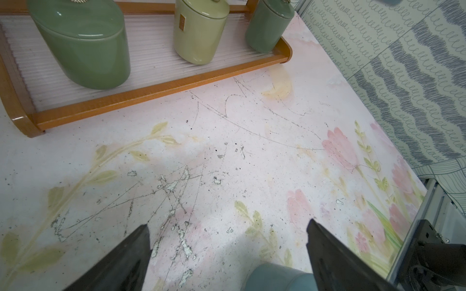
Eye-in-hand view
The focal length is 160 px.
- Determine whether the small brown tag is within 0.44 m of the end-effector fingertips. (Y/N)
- Y
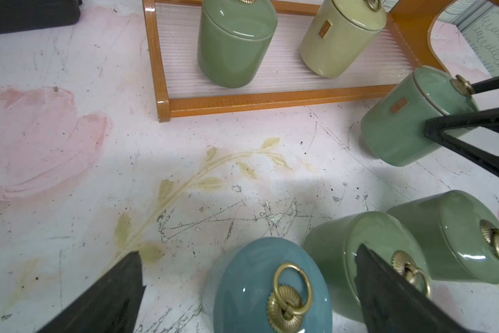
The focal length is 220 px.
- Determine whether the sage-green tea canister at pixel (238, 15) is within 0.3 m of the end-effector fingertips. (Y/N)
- Y
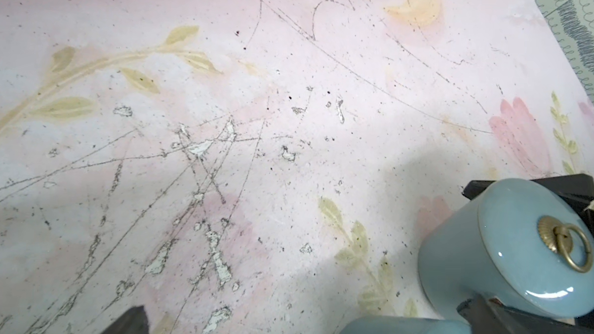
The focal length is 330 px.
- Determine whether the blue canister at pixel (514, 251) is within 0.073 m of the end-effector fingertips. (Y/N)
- N
